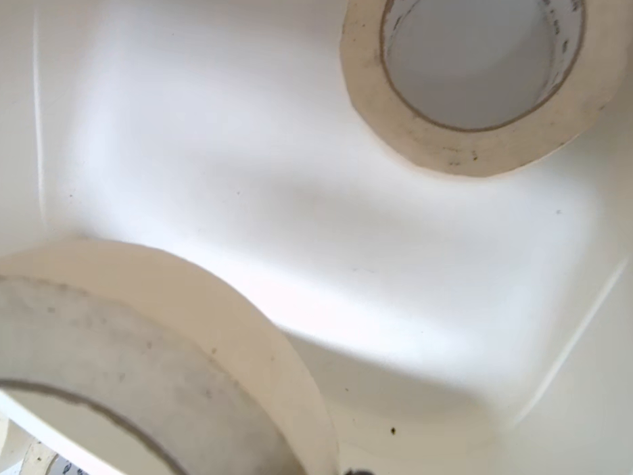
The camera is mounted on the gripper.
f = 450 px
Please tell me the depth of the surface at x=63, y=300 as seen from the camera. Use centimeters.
I'd estimate 6.3 centimeters.
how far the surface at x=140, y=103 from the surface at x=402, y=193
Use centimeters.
Somewhere around 16.1 centimeters.
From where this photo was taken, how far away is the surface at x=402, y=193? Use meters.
I'd say 0.242 meters.
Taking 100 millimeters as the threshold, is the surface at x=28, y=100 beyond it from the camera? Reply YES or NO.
YES
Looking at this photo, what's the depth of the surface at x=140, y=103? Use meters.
Looks like 0.268 meters.
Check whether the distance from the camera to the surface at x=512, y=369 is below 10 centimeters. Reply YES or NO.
NO
